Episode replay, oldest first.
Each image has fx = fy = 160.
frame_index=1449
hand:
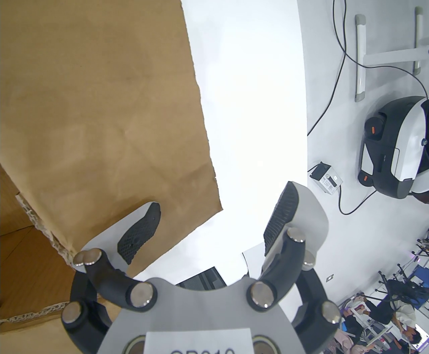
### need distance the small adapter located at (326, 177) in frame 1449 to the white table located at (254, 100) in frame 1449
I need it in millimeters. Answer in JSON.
{"value_mm": 1055}

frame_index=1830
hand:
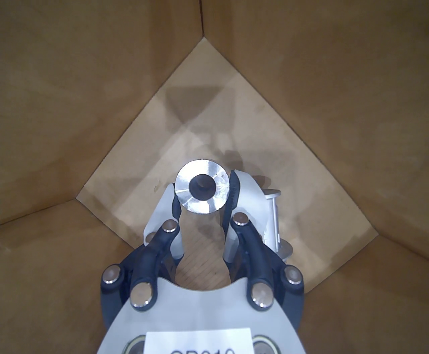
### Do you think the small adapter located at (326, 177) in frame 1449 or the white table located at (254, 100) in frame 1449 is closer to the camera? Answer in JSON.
{"value": "white table"}

